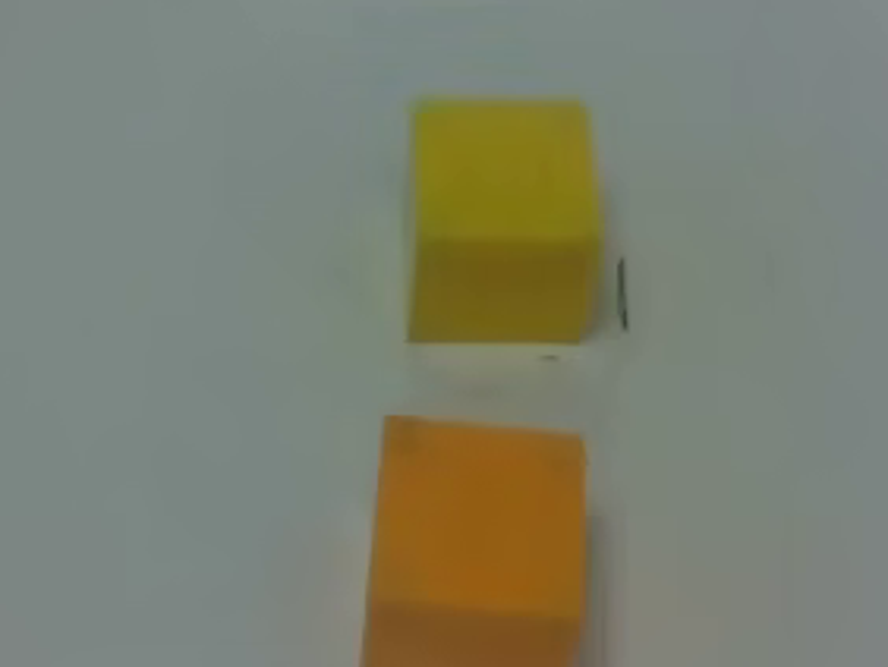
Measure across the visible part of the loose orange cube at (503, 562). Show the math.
Actual span ≈ 4.0 cm
Opposite edges: (374, 550), (587, 570)
Span in pixels = √((587 − 374)² + (570 − 550)²) = 214 px
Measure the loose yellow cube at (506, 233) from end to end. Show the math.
Actual span ≈ 5.4 cm
Opposite edges: (506, 99), (506, 341)
Span in pixels = 341 − 99 = 242 px
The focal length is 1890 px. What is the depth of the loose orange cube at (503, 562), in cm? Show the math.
Depth = focal length × actual span ÷ span in pixels = 1890 × 4.0 ÷ 214 = 35.3 cm
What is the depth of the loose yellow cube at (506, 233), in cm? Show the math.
Depth = focal length × actual span ÷ span in pixels = 1890 × 5.4 ÷ 242 = 42.2 cm
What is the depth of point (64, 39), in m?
0.489
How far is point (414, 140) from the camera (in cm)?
41.9
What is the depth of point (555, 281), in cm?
41.1
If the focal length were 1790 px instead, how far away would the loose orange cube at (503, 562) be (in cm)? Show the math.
Depth = focal length × actual span ÷ span in pixels = 1790 × 4.0 ÷ 214 = 33.5 cm
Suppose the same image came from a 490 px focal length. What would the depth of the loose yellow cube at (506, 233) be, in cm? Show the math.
Depth = focal length × actual span ÷ span in pixels = 490 × 5.4 ÷ 242 = 10.9 cm
